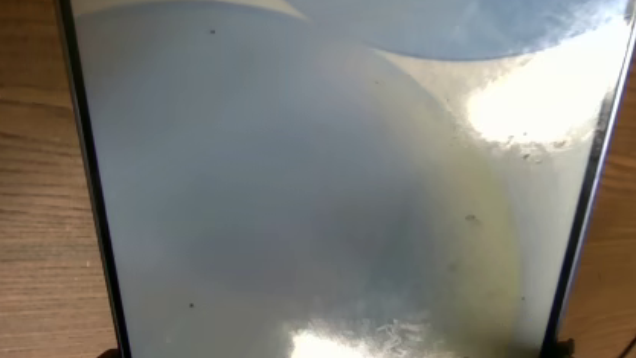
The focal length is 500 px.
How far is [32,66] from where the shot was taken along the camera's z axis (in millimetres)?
193

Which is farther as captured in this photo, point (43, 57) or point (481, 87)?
point (43, 57)

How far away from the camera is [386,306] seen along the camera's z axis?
0.082 m

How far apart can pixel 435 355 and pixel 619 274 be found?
45.4 centimetres

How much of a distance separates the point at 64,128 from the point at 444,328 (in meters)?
0.185

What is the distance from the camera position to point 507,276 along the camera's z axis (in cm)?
8.0

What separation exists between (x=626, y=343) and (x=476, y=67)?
0.588 meters

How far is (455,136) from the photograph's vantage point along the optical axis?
7.2cm

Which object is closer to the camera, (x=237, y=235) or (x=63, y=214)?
(x=237, y=235)

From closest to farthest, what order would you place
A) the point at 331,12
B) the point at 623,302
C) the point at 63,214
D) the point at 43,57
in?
the point at 331,12 < the point at 43,57 < the point at 63,214 < the point at 623,302

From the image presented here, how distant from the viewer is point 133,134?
2.84 inches

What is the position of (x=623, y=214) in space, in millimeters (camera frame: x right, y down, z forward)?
(252, 29, 408)

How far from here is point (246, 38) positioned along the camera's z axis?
6.8 centimetres

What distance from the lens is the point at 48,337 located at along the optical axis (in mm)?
248

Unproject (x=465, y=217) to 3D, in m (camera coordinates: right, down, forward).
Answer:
(0.023, 0.006, 0.076)

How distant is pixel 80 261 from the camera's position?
23.6cm

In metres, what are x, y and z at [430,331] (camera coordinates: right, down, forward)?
(0.019, 0.026, 0.083)

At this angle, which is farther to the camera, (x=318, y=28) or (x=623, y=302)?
(x=623, y=302)

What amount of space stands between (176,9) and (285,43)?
0.015 m

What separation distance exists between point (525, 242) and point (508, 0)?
0.037 meters

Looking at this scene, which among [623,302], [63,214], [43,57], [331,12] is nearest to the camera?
[331,12]

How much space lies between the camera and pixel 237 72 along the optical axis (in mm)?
70

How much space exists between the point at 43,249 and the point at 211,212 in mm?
188
